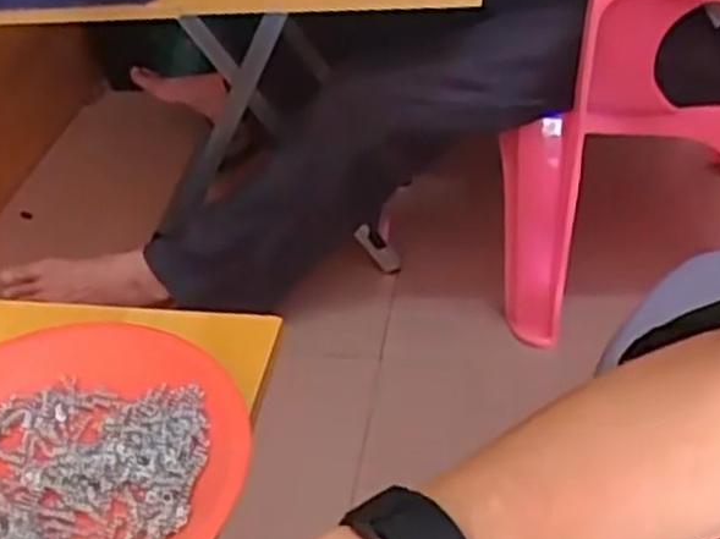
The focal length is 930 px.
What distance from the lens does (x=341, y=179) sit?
1.197 meters

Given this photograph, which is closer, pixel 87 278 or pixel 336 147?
pixel 336 147

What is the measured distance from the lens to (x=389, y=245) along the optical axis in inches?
52.86

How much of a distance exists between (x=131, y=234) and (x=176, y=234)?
1.612ft

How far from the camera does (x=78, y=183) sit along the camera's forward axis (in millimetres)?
1582

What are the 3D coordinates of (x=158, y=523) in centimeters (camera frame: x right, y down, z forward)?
(-9.4, 11.9, 43.4)

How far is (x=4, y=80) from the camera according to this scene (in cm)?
149.6

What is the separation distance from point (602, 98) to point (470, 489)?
0.786 m

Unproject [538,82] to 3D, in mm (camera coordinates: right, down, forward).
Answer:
(193, -202, 1009)

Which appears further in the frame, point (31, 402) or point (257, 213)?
point (257, 213)

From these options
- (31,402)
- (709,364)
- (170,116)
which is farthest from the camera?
(170,116)

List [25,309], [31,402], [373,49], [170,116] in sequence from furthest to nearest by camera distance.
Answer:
[170,116]
[373,49]
[25,309]
[31,402]

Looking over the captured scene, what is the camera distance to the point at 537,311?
48.07 inches

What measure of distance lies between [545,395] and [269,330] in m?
0.756

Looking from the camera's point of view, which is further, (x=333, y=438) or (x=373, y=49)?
(x=333, y=438)

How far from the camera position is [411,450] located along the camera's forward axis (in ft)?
3.982

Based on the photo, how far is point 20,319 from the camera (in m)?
0.575

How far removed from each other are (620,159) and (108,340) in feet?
3.560

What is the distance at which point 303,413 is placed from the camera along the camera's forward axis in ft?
3.905

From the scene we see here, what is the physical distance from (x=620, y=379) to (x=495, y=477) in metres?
0.063

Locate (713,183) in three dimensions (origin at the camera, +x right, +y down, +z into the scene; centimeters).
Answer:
(57.7, -14.0, 153.4)

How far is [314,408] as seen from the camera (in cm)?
119.6

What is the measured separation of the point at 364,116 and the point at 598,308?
0.436 meters
